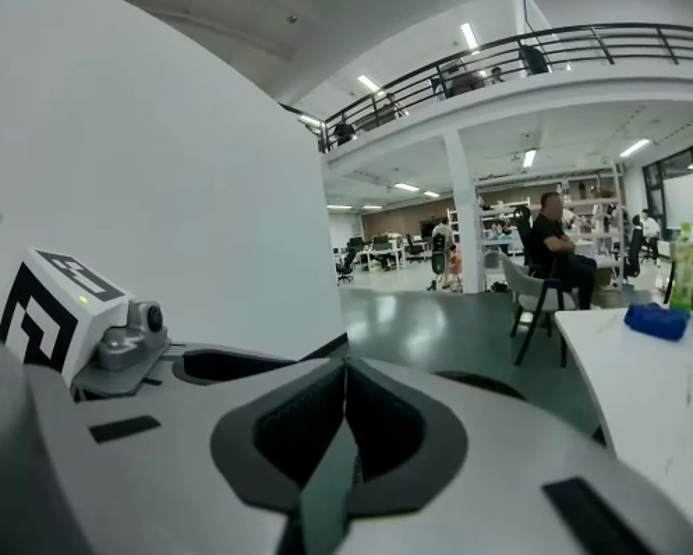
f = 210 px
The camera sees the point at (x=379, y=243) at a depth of 6.63 m.
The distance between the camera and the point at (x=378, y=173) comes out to 4.70 m.
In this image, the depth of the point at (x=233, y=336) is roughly 1.22 m.
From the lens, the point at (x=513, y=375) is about 1.13 m away.
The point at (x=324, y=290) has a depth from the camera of 1.86 m.
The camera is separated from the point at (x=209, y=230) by 1.08 m.
